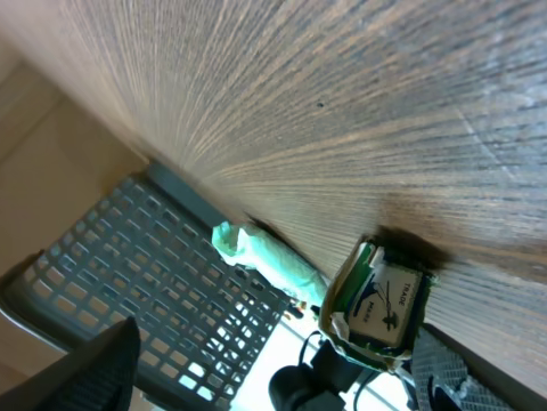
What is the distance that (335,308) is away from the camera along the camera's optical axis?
0.347 ft

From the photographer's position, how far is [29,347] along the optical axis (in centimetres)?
93.8

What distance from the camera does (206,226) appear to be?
0.576 metres

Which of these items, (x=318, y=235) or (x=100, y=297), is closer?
(x=318, y=235)

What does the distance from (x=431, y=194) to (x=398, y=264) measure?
0.038m

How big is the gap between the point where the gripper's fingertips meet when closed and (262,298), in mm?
528

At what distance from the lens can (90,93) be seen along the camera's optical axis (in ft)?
1.278

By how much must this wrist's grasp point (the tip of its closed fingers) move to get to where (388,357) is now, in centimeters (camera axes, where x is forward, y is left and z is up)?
(0.4, -3.1, -0.6)

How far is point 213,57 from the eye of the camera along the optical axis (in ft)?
0.304

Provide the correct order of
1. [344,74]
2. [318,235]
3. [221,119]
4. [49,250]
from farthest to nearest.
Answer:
1. [49,250]
2. [318,235]
3. [221,119]
4. [344,74]

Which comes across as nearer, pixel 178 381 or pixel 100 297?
pixel 100 297

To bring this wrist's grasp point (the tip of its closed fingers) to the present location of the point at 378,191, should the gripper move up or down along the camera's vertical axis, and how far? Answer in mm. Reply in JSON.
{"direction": "up", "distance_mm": 38}

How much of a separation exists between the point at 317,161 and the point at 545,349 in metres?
0.084

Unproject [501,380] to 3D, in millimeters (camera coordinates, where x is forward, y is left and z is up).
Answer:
(64, -40, -31)

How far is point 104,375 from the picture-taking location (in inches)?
3.03

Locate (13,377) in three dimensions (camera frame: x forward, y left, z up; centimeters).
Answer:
(94.4, 67.0, -44.2)

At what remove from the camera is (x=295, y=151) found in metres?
0.108

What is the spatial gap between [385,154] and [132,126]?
0.341 metres

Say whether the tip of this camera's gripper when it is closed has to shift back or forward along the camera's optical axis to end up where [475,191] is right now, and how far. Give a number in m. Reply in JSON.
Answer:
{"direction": "back", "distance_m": 0.031}

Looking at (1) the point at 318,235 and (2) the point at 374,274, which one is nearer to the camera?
(2) the point at 374,274

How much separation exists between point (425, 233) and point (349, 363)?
42.1 centimetres

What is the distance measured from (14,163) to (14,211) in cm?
11.3

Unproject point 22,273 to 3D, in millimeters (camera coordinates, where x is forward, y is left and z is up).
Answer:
(502, 344, -93)

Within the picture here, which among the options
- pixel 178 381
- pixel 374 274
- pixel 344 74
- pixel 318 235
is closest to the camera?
pixel 344 74

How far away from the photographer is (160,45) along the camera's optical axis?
113mm

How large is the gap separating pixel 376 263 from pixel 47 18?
0.216 m

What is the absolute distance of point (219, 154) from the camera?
0.191 meters
